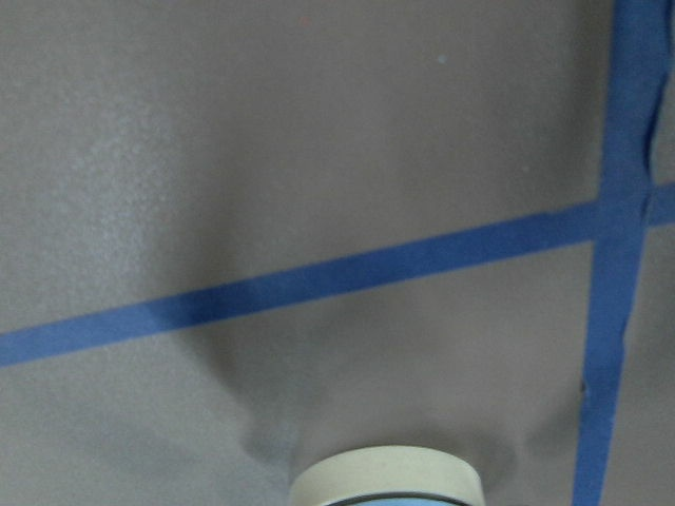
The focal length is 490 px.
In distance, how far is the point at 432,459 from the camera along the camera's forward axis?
16.6 cm

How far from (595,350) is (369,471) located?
0.262 ft

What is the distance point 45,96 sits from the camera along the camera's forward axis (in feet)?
0.29

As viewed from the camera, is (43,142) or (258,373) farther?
(258,373)

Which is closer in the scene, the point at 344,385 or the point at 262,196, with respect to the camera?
the point at 262,196

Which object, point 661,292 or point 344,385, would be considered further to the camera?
point 344,385

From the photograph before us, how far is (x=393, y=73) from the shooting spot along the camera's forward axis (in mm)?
87

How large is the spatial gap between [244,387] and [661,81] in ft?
0.42

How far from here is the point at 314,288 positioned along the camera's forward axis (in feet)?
0.40

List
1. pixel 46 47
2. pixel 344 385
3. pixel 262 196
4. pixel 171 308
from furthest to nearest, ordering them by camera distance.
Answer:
pixel 344 385
pixel 171 308
pixel 262 196
pixel 46 47

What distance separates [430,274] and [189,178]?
0.196 feet

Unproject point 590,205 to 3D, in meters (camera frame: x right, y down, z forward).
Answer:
(0.055, -0.011, 0.107)

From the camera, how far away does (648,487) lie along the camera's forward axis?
0.20 m

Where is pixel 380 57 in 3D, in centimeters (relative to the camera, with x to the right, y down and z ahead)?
(0.7, -3.4, 8.5)

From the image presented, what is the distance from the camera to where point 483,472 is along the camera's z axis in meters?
0.18

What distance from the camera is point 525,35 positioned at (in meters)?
0.08

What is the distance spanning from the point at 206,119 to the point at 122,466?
0.468 ft

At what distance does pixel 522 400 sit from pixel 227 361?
0.09 meters

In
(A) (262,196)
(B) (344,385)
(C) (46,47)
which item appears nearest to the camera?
(C) (46,47)

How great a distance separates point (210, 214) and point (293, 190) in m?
0.02

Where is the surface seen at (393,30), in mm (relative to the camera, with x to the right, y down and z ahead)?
(9, -38, 82)

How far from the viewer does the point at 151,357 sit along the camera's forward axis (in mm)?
137

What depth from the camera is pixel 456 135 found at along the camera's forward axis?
95 mm
